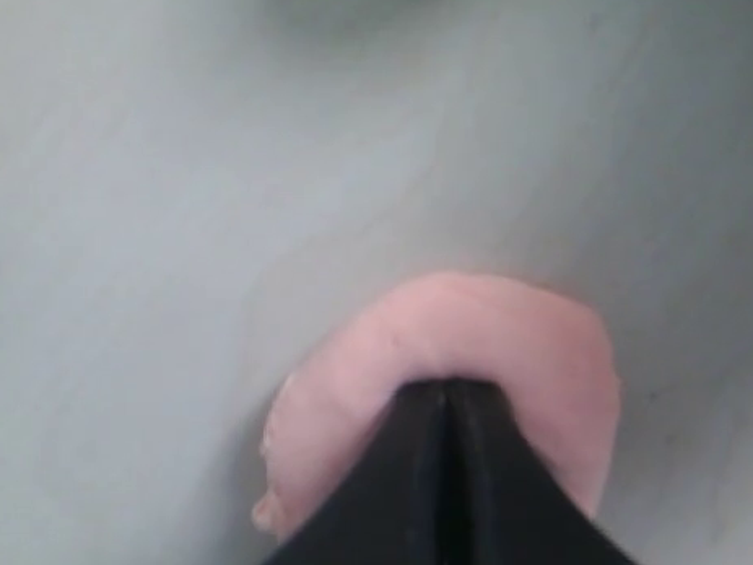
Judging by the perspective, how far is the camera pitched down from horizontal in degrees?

70

